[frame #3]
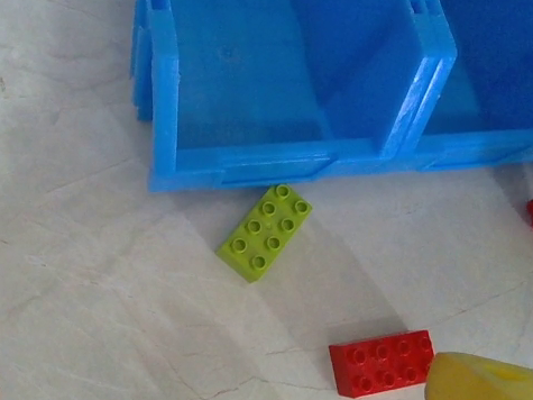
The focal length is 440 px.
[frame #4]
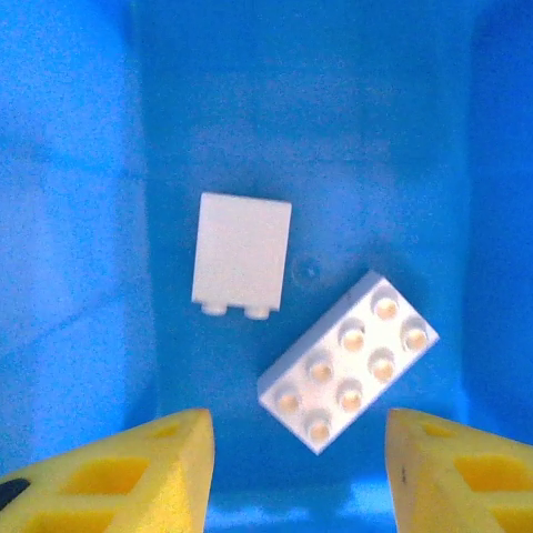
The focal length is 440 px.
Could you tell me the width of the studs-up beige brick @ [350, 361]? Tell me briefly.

Roughly 0.035 meters.

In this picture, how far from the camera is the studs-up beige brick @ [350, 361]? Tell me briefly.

0.158 meters, roughly.

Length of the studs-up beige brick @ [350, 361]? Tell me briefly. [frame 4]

It measures roughly 0.064 meters.

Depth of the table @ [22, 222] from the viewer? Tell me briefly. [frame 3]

About 0.272 meters from the camera.

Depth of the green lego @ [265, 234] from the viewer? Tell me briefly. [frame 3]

The green lego @ [265, 234] sits about 0.283 meters away.

